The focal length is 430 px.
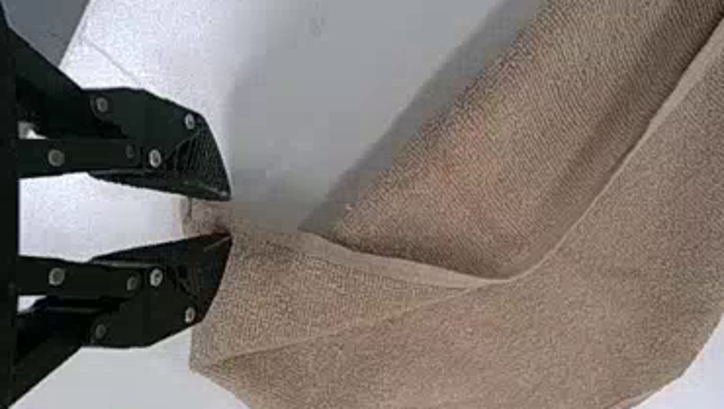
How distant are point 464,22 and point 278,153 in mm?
108

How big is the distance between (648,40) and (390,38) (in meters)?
0.124

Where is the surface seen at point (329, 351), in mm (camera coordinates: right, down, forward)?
(-18, 84, 242)

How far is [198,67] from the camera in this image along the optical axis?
196 mm

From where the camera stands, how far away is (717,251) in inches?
9.18

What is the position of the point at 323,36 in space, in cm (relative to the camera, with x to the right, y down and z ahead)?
(-1.7, -7.6, 19.5)

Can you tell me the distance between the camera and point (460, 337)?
0.248 meters

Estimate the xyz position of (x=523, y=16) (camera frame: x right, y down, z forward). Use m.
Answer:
(0.076, -0.088, 0.199)

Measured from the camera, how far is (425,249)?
225 mm

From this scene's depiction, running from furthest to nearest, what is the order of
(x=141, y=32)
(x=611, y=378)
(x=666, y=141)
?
(x=611, y=378), (x=666, y=141), (x=141, y=32)

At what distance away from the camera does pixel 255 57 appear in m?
0.196

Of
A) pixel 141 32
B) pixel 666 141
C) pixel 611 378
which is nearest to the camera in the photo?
pixel 141 32

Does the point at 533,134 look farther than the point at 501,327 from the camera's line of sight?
No

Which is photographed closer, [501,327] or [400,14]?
[400,14]

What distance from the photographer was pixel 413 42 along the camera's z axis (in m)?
0.198

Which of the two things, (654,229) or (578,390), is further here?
(578,390)

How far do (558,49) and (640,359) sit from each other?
0.651ft

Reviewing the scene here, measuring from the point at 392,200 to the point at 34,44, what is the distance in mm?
172

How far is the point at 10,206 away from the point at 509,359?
25.0 cm

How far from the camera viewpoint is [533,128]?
20.7 cm

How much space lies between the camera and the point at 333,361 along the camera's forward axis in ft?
0.800

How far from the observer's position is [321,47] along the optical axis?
0.197 m

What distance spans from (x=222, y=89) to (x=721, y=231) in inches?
10.89
